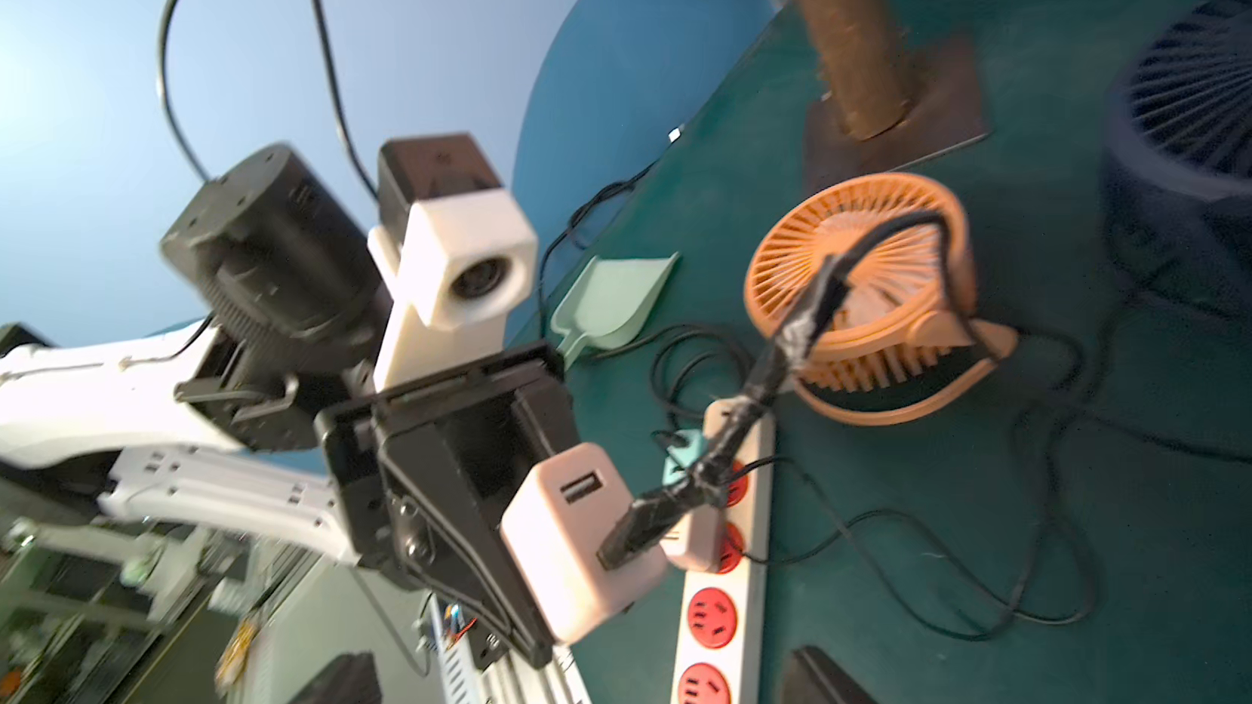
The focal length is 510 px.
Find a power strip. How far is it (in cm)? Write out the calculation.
Location: (722, 618)
Edges: (679, 629), (761, 635)
Apparent size = √((761 − 679)² + (635 − 629)²) = 82 px
Actual size ≈ 5.3 cm
Distance from the camera = focal length × actual size ÷ apparent size = 510 × 5.3 ÷ 82 = 33.0 cm
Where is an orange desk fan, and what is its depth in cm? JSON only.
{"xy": [888, 366], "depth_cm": 32.6}
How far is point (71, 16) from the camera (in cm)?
49.9
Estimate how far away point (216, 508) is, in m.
0.41
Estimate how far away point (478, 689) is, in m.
0.49
